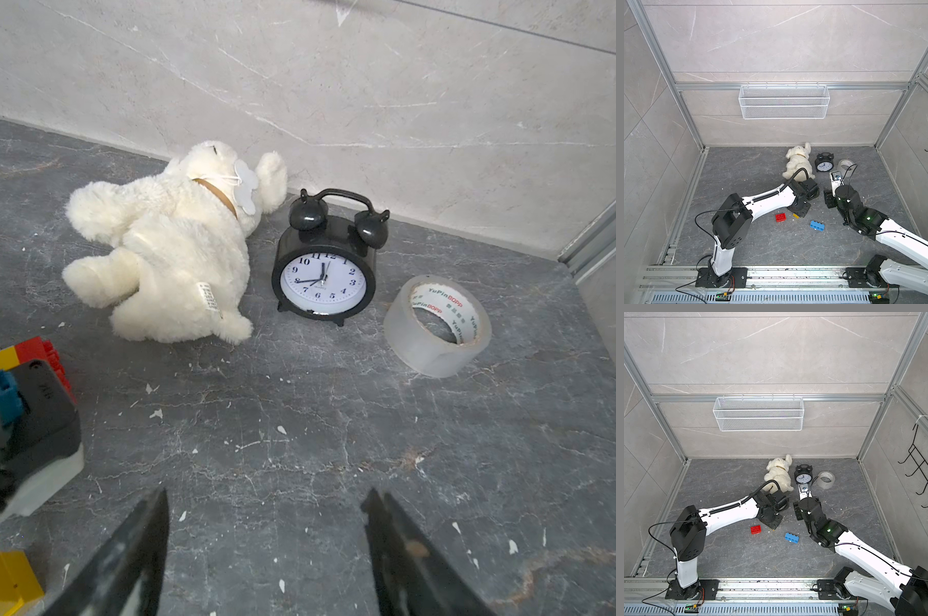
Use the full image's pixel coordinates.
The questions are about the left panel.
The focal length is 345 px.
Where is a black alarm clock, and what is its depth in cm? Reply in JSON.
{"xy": [324, 268], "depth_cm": 31.6}
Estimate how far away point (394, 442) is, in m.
0.318
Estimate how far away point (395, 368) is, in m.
0.365
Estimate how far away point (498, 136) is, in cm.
43.9
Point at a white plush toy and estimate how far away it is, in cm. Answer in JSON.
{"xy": [172, 255], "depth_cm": 25.5}
